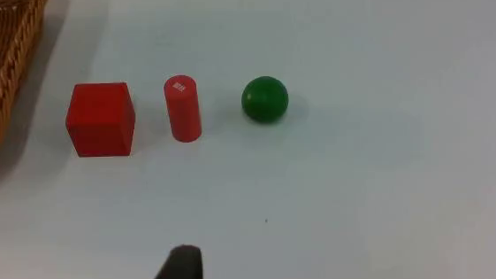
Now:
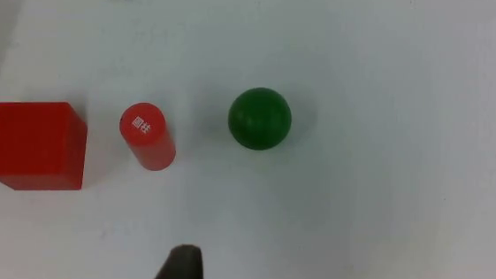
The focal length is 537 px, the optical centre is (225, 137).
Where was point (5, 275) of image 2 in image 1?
[68, 212]
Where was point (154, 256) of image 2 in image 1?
[185, 196]
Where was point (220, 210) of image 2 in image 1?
[237, 166]
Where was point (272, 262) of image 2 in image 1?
[279, 198]
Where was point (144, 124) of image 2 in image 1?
[181, 86]
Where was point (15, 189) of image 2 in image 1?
[80, 156]
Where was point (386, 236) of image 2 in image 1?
[368, 178]
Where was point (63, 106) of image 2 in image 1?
[122, 86]
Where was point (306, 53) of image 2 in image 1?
[298, 70]
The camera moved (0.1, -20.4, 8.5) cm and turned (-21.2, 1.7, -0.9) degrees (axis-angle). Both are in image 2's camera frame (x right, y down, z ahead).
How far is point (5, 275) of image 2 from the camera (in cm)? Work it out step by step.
Same point in image 1: (68, 212)
Lens distortion: small
With the camera's turn undone = (68, 212) rotated by (21.2, -1.7, 0.9) degrees = (48, 8)
Parallax in y = 8 - 275 = -267 px
Pixels from centre = 8 - 137 = -129 px
Depth = (focal length * move down - pixels from centre * move ahead) / parallax = (537 * (-20.4) - (-129) * 8.5) / (-267) = (-10954.8 - (-1096.5)) / (-267) = -9858.3 / (-267) = 36.9 cm
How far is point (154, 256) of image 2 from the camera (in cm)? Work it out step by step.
Same point in image 1: (185, 196)
Lens distortion: small
With the camera's turn undone = (185, 196) rotated by (21.2, -1.7, 0.9) degrees = (168, -7)
Parallax in y = -7 - 256 = -263 px
Pixels from centre = -7 - 137 = -144 px
Depth = (focal length * move down - pixels from centre * move ahead) / parallax = (537 * (-20.4) - (-144) * 8.5) / (-263) = (-10954.8 - (-1224)) / (-263) = -9730.8 / (-263) = 37.0 cm
